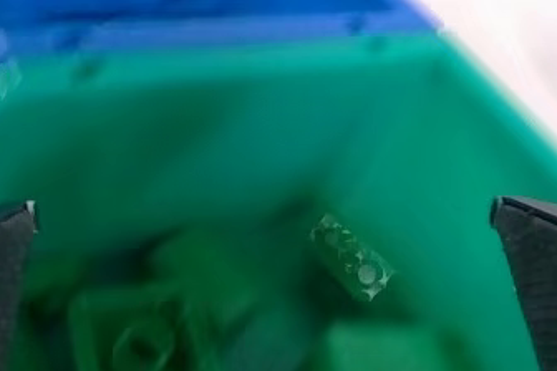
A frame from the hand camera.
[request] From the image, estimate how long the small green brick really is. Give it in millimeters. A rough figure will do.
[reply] 32
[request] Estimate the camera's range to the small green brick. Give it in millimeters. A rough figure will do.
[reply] 225
